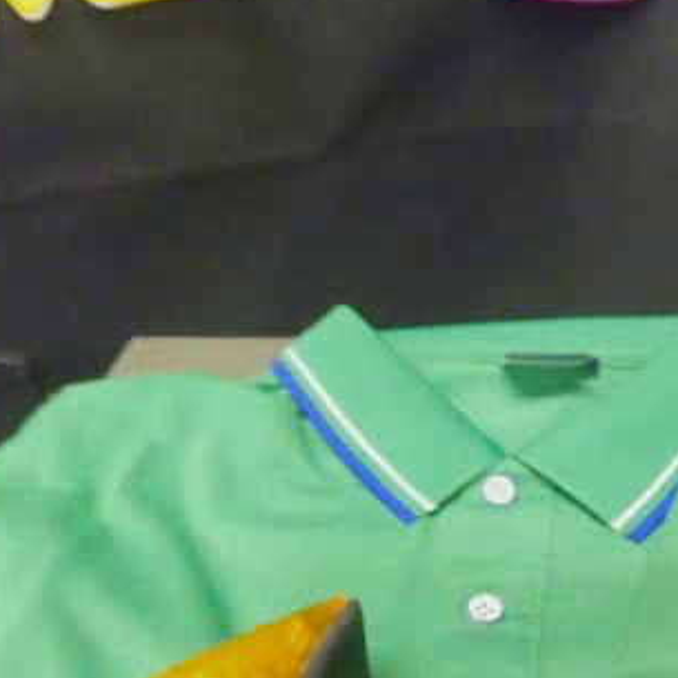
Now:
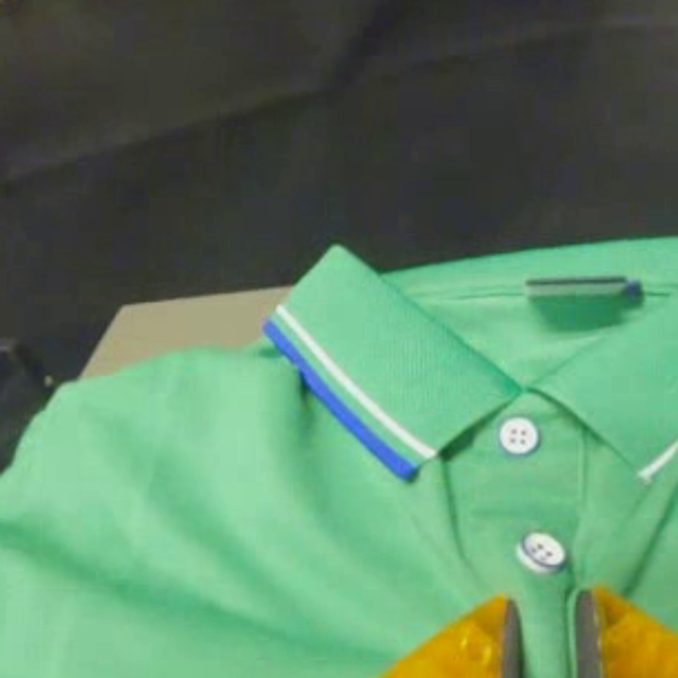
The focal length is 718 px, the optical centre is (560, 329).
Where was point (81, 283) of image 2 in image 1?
[69, 311]
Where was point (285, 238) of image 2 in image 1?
[271, 292]
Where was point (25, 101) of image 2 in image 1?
[40, 124]
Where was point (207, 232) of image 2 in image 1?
[194, 274]
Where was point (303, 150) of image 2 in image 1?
[295, 207]
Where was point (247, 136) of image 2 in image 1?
[245, 188]
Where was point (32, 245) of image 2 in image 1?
[24, 265]
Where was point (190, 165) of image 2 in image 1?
[186, 209]
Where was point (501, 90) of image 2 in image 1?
[487, 169]
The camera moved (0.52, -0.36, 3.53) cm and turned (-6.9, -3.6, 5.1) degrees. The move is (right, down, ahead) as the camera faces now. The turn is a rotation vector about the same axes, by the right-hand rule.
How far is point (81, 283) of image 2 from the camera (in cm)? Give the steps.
Same point in image 1: (69, 311)
Lens distortion: too large to triangulate
Estimated depth: about 58.3 cm
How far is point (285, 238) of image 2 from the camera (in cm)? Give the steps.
Same point in image 1: (271, 292)
Lens distortion: too large to triangulate
Estimated depth: about 61.0 cm
